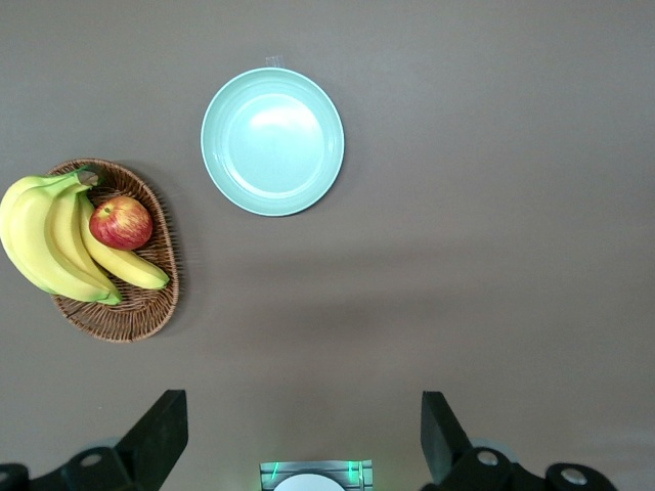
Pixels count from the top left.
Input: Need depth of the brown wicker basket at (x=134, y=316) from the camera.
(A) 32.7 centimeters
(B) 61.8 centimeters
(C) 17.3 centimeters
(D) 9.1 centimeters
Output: (B)
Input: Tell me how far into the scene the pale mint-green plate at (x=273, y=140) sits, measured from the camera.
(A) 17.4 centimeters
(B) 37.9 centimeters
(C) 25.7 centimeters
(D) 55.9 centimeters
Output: (D)
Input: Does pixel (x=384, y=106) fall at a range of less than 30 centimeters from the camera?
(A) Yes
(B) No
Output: (B)
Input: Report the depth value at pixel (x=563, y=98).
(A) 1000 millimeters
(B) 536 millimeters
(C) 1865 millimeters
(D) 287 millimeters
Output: (B)
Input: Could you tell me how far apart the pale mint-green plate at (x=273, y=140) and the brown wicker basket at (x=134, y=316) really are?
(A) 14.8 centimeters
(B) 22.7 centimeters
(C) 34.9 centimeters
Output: (C)
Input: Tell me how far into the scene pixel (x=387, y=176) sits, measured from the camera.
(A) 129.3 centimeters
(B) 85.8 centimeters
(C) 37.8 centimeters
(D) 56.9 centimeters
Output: (D)
